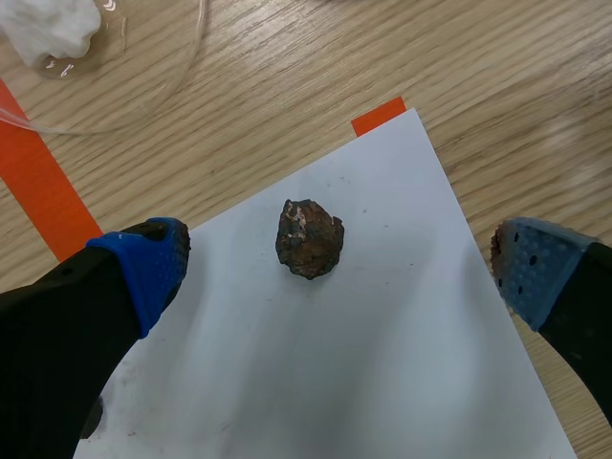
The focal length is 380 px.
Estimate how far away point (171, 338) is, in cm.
14.1
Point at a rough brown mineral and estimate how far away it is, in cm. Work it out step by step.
Location: (310, 240)
Endpoints: (302, 276), (317, 203)
Size in pixels = sqrt((317 - 302)^2 + (276 - 203)^2) = 75 px
Actual size: about 2.4 cm
Distance = focal length * actual size / size in pixels = 380 * 2.4 / 75 = 12.2 cm
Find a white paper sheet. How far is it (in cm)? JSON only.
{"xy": [382, 363], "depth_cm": 14.6}
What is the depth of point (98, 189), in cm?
13.1
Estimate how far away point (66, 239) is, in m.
0.133
